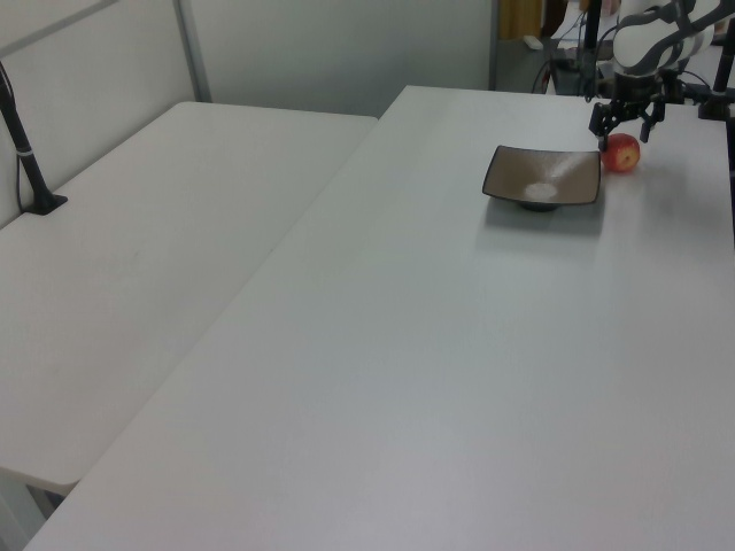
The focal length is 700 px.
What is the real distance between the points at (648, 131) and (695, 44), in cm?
27.1
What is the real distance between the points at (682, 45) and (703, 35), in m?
0.046
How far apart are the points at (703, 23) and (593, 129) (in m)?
0.370
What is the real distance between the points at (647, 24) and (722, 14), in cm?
12.8
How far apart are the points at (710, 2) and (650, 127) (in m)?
0.413
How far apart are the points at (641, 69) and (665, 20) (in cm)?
9.5
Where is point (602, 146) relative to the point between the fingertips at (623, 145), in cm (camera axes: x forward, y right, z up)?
-1.9, -4.9, -0.6
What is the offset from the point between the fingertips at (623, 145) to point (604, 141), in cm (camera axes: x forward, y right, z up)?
-2.6, -4.7, 0.2
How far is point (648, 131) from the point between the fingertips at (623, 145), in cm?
5.5
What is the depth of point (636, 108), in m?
1.391
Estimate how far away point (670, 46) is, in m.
1.125
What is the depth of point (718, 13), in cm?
103.8
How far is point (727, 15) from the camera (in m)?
1.036
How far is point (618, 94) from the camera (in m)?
1.363
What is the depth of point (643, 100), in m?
1.354
